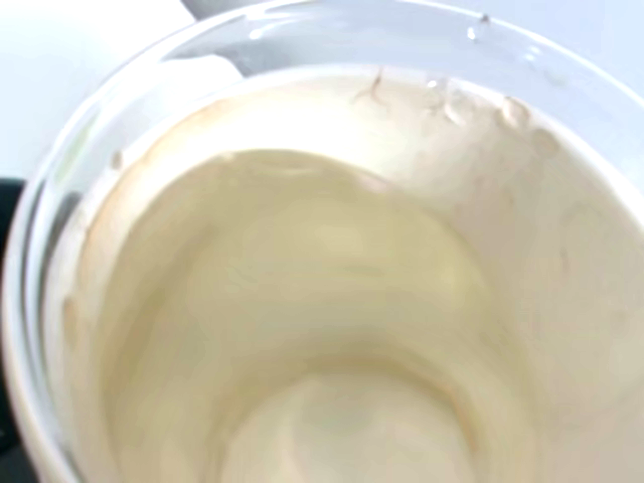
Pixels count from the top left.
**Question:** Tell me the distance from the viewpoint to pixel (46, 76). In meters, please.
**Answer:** Roughly 0.276 m from the viewpoint.

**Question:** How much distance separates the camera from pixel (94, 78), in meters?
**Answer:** Roughly 0.291 m from the viewpoint.

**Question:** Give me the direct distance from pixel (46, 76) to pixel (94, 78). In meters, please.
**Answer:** About 0.024 m.

